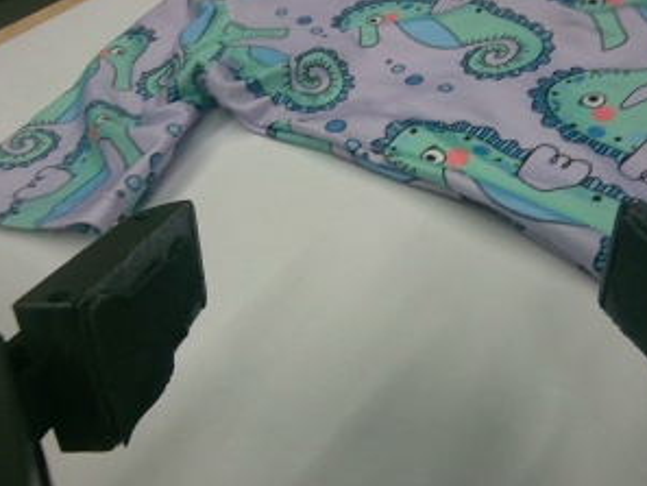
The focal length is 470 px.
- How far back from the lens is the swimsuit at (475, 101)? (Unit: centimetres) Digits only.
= 19.4
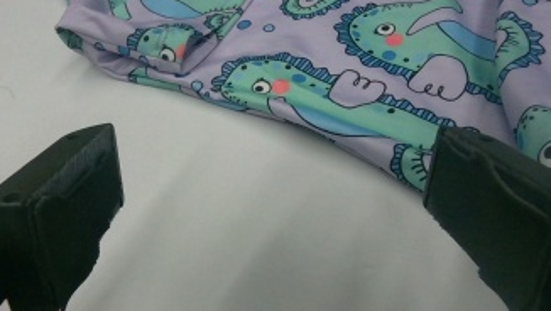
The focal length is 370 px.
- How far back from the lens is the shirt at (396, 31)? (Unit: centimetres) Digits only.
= 18.3
